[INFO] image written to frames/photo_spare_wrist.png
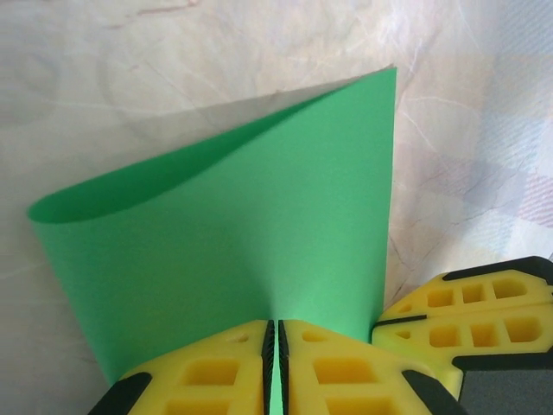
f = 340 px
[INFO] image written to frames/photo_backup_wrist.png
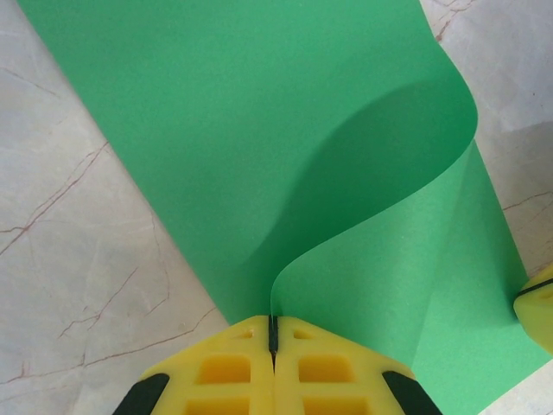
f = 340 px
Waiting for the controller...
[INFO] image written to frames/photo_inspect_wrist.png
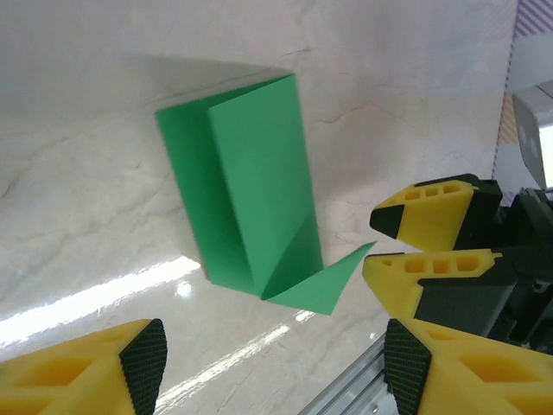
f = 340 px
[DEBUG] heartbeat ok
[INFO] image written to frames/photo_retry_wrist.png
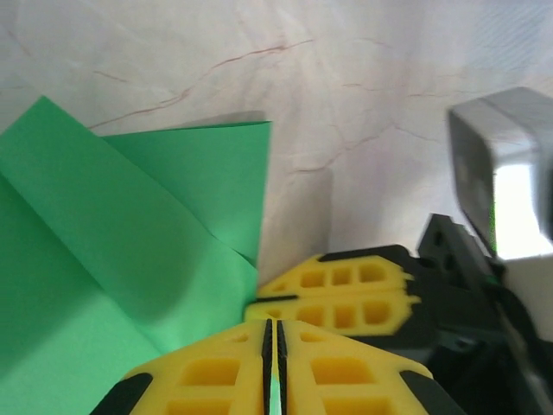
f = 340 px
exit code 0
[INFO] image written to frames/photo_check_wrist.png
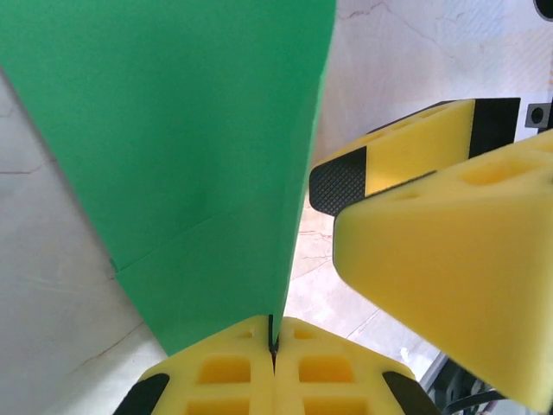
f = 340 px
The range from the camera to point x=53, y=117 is 0.074 meters.
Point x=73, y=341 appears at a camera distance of 0.084 meters.
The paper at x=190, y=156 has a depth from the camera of 0.098 meters.
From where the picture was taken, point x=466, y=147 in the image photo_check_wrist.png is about 0.121 meters away.
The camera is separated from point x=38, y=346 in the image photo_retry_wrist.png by 0.088 meters.
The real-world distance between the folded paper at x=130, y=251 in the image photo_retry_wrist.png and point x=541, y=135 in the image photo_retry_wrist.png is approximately 0.108 meters.
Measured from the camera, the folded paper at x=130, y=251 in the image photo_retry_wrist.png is 0.094 meters away.
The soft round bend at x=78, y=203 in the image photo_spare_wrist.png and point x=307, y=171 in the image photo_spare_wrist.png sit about 0.048 meters from each other.
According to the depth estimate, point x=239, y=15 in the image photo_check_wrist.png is 0.101 meters from the camera.
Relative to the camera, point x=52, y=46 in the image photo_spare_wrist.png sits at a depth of 0.043 meters.
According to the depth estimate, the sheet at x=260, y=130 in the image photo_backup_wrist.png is 0.093 meters from the camera.
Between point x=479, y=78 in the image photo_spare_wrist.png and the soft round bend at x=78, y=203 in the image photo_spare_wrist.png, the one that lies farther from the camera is point x=479, y=78 in the image photo_spare_wrist.png.
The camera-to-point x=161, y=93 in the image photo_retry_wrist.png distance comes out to 0.085 meters.
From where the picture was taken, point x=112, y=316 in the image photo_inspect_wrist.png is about 0.155 meters away.
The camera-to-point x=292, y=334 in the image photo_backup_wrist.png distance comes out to 0.080 meters.
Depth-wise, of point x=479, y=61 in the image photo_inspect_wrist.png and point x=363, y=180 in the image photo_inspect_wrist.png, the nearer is point x=363, y=180 in the image photo_inspect_wrist.png.
